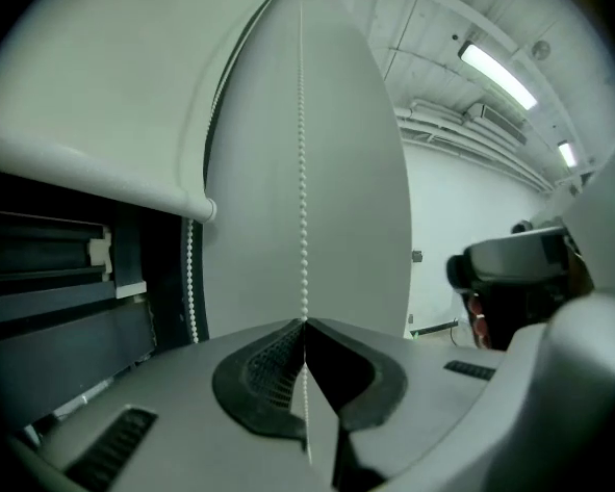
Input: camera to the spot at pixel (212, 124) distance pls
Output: Roughly 0.159 m.
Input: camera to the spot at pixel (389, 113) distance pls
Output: Roughly 0.156 m.
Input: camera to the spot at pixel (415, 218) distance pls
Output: Roughly 1.727 m.
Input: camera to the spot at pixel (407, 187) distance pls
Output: Roughly 0.155 m.
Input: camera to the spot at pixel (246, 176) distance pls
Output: Roughly 0.176 m.
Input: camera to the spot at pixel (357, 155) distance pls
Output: Roughly 0.163 m.
